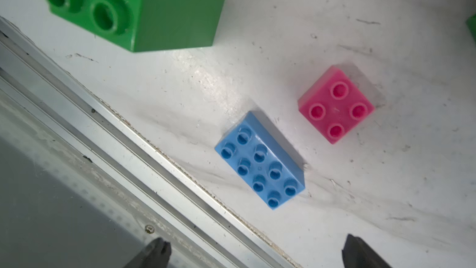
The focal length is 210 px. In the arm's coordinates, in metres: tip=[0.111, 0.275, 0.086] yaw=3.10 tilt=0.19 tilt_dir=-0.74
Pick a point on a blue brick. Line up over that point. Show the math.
Blue brick: pixel (259, 161)
Spot straight below the gripper: (268, 181)
Gap right in the picture ~ -0.007 m
Gap up in the picture ~ 0.016 m
Picture right, in the arm's axes = (cos(yaw), sin(yaw)) = (cos(3.10), sin(3.10)) = (-0.999, 0.042)
Picture up, in the arm's axes = (-sin(yaw), cos(yaw)) = (-0.042, -0.999)
Move = gap right * picture right + gap up * picture up = -0.007 * (-0.999, 0.042) + 0.016 * (-0.042, -0.999) = (0.006, -0.016) m
New position = tip + move = (0.111, 0.275) + (0.006, -0.016) = (0.117, 0.259) m
Distance to move = sqrt(0.006**2 + (-0.016)**2) = 0.017 m
Lined up already (within 0.02 m)? 0.017 < 0.02, so yes
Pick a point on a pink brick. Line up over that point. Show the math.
Pink brick: pixel (335, 107)
Spot straight below the gripper: (268, 181)
Gap right in the picture ~ 0.038 m
Gap up in the picture ~ 0.052 m
Picture right, in the arm's axes = (cos(yaw), sin(yaw)) = (cos(3.10), sin(3.10)) = (-0.999, 0.042)
Picture up, in the arm's axes = (-sin(yaw), cos(yaw)) = (-0.042, -0.999)
Move = gap right * picture right + gap up * picture up = 0.038 * (-0.999, 0.042) + 0.052 * (-0.042, -0.999) = (-0.040, -0.050) m
New position = tip + move = (0.111, 0.275) + (-0.040, -0.050) = (0.071, 0.225) m
Distance to move = sqrt((-0.040)**2 + (-0.050)**2) = 0.064 m
Lined up already (within 0.02 m)? 0.064 >= 0.02, so no
